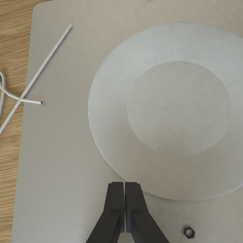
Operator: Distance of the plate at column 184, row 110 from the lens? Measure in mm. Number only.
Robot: 250
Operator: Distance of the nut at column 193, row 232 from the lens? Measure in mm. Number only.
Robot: 216
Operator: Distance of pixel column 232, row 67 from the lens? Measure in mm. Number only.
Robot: 249
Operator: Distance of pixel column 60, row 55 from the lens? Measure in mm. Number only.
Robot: 296
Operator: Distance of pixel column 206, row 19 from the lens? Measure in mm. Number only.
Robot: 281
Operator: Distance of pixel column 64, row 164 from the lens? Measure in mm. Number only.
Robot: 255
